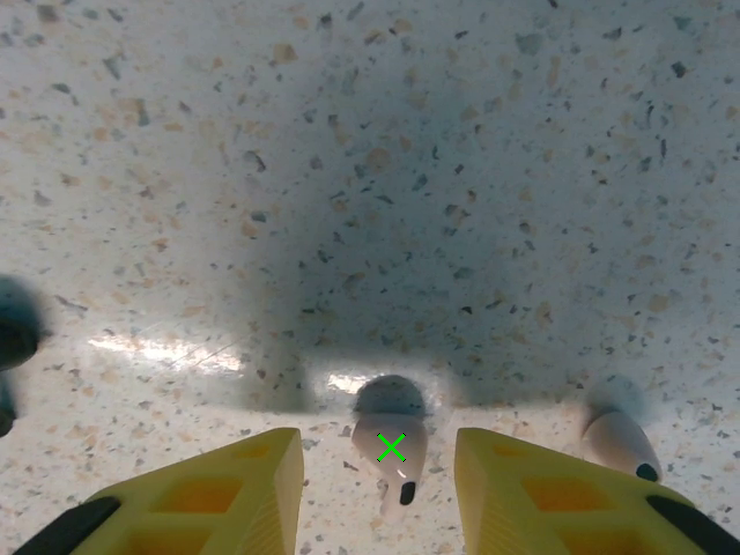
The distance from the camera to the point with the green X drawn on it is 9 centimeters.
